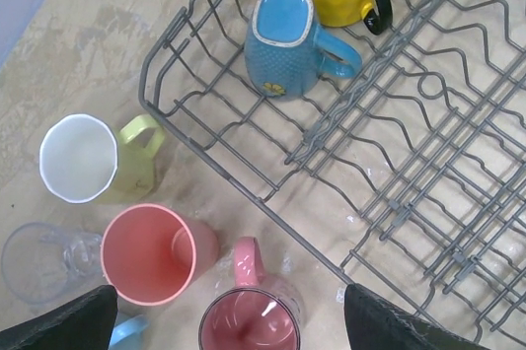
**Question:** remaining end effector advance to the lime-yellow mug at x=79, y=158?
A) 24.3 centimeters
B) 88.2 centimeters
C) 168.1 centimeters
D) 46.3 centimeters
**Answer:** A

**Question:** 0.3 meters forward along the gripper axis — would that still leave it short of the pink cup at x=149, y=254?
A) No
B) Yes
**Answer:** A

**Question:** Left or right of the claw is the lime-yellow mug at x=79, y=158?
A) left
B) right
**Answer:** A

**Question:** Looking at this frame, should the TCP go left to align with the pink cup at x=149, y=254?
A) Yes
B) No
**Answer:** A

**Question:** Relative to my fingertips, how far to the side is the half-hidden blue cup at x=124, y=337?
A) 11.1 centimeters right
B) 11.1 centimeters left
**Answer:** B

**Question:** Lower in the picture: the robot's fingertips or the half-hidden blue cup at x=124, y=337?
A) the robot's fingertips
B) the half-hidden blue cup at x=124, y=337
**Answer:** B

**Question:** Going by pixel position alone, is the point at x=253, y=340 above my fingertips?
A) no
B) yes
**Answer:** A

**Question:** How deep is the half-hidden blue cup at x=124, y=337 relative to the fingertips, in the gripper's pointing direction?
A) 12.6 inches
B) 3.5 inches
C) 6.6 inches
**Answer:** B

